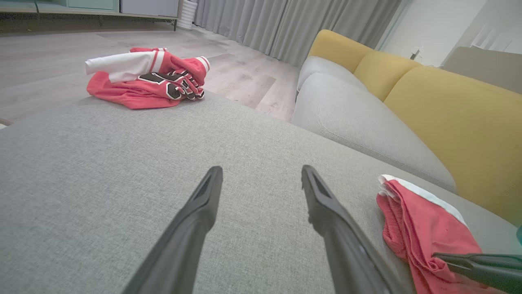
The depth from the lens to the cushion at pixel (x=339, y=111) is seventy-four centimetres.
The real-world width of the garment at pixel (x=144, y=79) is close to ten centimetres.
